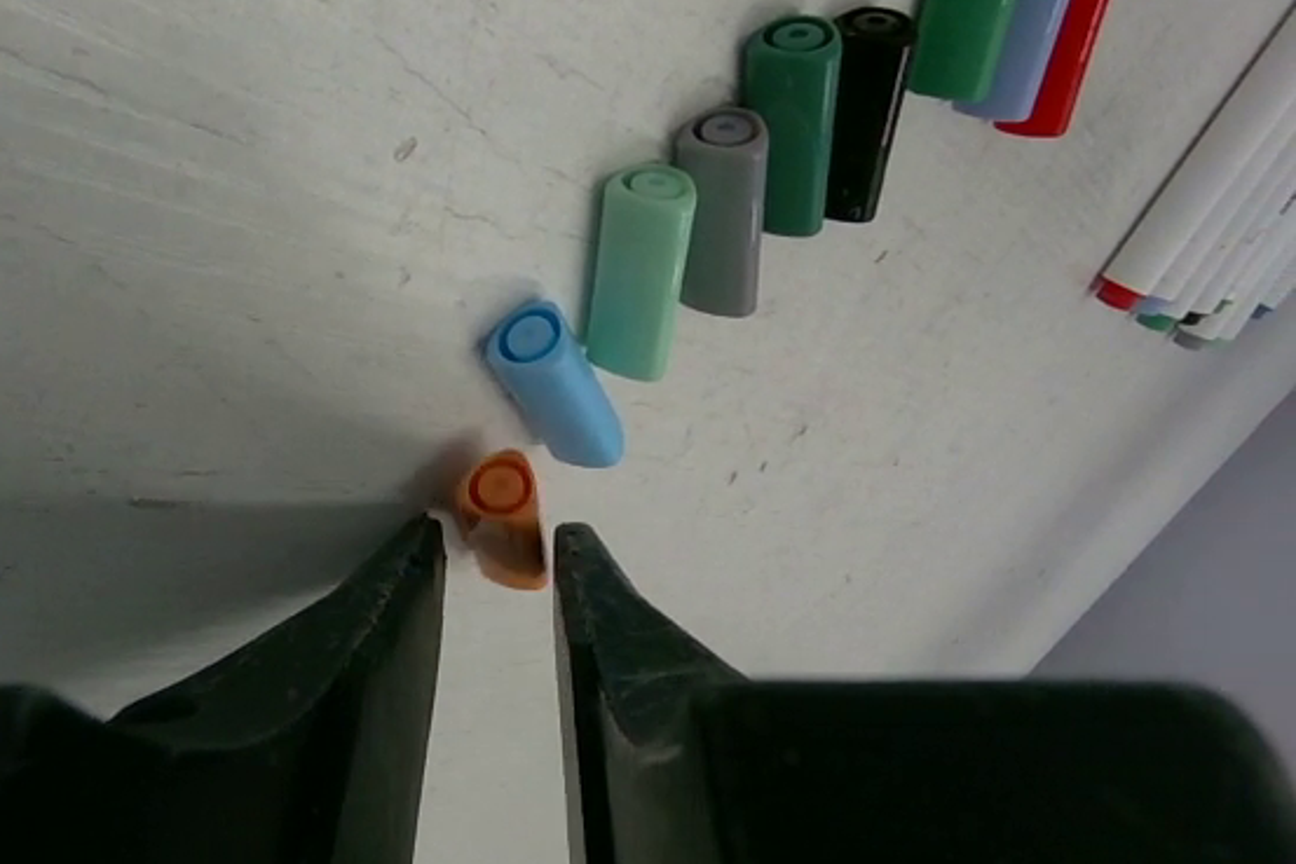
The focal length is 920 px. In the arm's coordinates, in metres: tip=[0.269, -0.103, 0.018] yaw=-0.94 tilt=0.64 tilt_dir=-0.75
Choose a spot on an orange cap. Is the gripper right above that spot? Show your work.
Orange cap: pixel (500, 516)
Spot straight below the gripper: (495, 540)
Offset right in the image ≈ -0.001 m
Offset up in the image ≈ 0.009 m
Image right, in the arm's axes = (cos(yaw), sin(yaw)) = (cos(-0.94), sin(-0.94)) = (0.590, -0.808)
Image up, in the arm's axes = (-sin(yaw), cos(yaw)) = (0.808, 0.590)
Move = offset right × image right + offset up × image up = -0.001 × (0.590, -0.808) + 0.009 × (0.808, 0.590) = (0.007, 0.006) m
New position = tip + move = (0.269, -0.103) + (0.007, 0.006) = (0.276, -0.097) m
Length of the move = √(0.007² + 0.006²) = 0.009 m
Lined up (within 0.02 m)? 0.009 < 0.02, so yes
